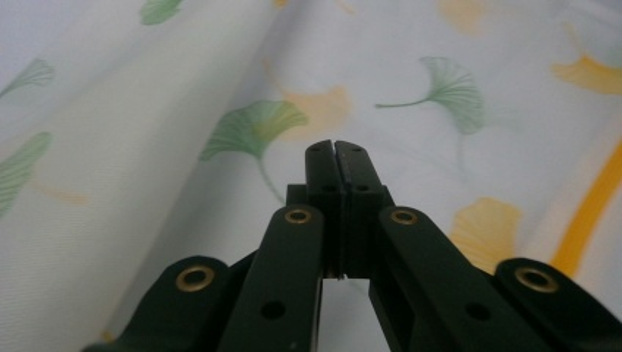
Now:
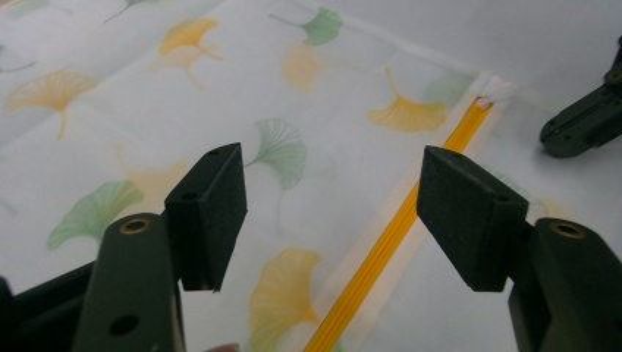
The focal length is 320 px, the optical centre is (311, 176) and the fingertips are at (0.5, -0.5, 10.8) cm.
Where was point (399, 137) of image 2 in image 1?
[591, 96]
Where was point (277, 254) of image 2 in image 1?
[470, 203]
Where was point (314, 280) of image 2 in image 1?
[517, 237]
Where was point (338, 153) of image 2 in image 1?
[521, 104]
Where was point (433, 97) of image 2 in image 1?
[617, 61]
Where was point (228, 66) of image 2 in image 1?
out of view
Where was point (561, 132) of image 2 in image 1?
out of view
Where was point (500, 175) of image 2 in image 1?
out of view
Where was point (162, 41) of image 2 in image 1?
out of view
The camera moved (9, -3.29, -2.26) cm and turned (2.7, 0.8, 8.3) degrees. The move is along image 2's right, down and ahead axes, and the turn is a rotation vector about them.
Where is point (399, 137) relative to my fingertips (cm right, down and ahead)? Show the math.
In image 1: (591, 96)
Lens distortion: small
With the camera's turn undone = (591, 96) rotated by (-2.7, -0.8, -8.3) degrees = (567, 75)
Shift in x = 567 − 399 = 168 px
Pixels from centre = 567 − 311 = 256 px
Depth = (focal length × move right − pixels from centre × move ahead) / shift = (320 × 9 − 256 × (-2.26)) / 168 = (2880 − (-578.56)) / 168 = 3458.56 / 168 = 20.6 cm
Right of the camera = (x − centre x) × depth / focal length = (399 − 311) × 20.6 / 320 = 5.7 cm
Down from the camera = (y − centre y) × depth / focal length = (137 − 176) × 20.6 / 320 = -2.5 cm
Offset = (right, down, depth) − fingertips = (5.7, -2.5, 20.6) − (0.5, -0.5, 10.8) = (5.2, -2.0, 9.8) cm
Would the fingertips close on that exact spot? no
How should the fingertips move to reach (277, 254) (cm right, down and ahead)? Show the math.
In image 1: (470, 203)
Lens distortion: small
With the camera's turn undone = (470, 203) rotated by (-2.7, -0.8, -8.3) degrees = (468, 195)
Shift in x = 468 − 277 = 191 px
Pixels from centre = 468 − 311 = 157 px
Depth = (focal length × move right − pixels from centre × move ahead) / shift = (320 × 9 − 157 × (-2.26)) / 191 = (2880 − (-354.82)) / 191 = 3234.82 / 191 = 16.9 cm
Right of the camera = (x − centre x) × depth / focal length = (277 − 311) × 16.9 / 320 = -1.8 cm
Down from the camera = (y − centre y) × depth / focal length = (254 − 176) × 16.9 / 320 = 4.1 cm
Offset = (right, down, depth) − fingertips = (-1.8, 4.1, 16.9) − (0.5, -0.5, 10.8) = (-2.3, 4.6, 6.1) cm
Would the fingertips close on that exact spot? no
